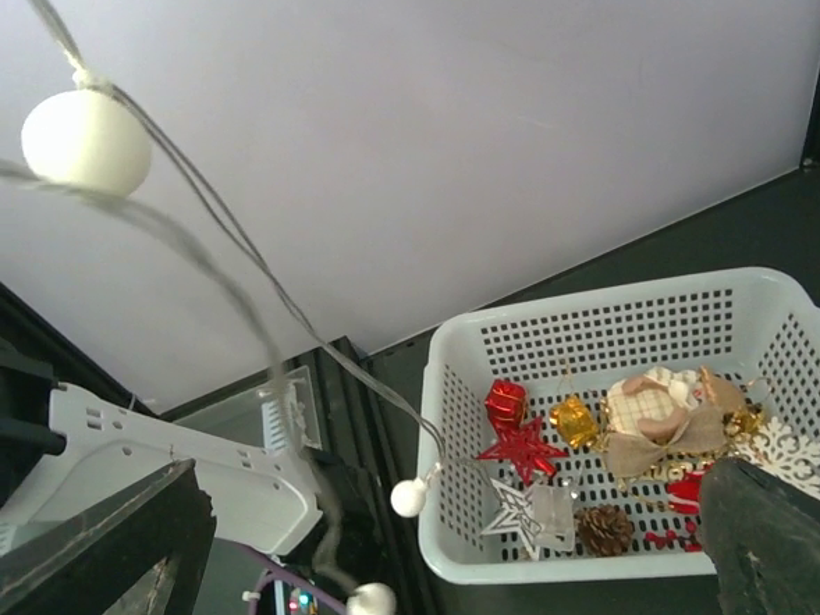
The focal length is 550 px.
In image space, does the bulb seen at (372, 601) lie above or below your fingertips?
below
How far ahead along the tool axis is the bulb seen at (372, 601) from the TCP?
~234 millimeters
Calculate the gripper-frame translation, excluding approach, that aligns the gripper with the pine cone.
129 millimeters to the right / 295 millimeters down
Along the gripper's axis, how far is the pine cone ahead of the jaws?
~249 millimeters
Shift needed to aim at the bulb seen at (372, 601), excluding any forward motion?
66 millimeters to the left / 370 millimeters down
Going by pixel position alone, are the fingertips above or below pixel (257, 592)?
above
